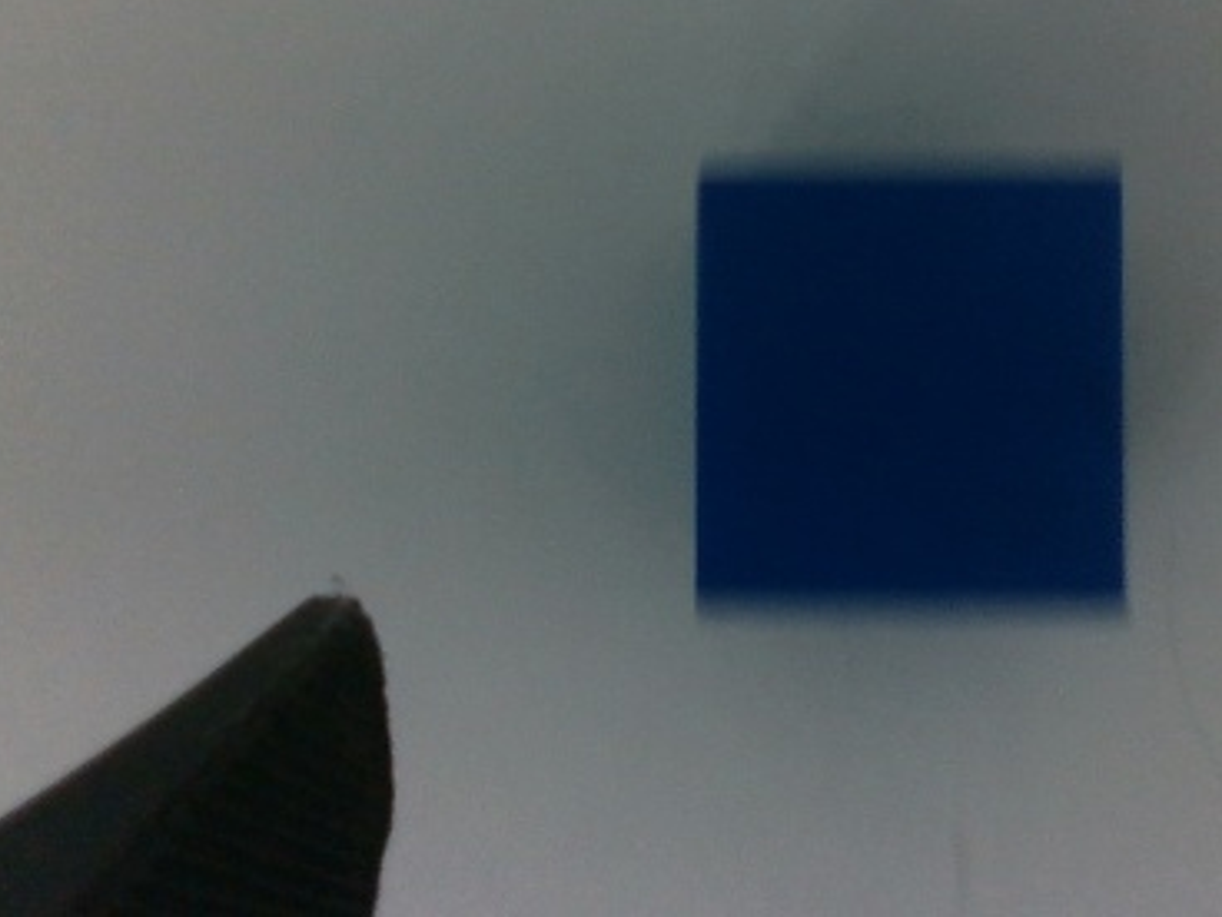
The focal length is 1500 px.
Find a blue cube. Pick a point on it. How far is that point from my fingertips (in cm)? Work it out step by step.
Where the fingertips would meet: at (841, 716), depth ≈ 11.9 cm
Blue cube: at (908, 390), depth ≈ 17.2 cm
Forward = object depth - fingertip depth = 17.2 - 11.9 = 5.3 cm
Right of the fingertips ≈ 1.1 cm
Down from the fingertips ≈ -2.3 cm
Straight-line distance = sqrt(forward^2 + right^2 + down^2) = sqrt(5.3^2 + 1.1^2 + (-2.3)^2) = 5.9 cm
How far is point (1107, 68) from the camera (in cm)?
22.8
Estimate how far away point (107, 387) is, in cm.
23.3
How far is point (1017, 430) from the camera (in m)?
0.172
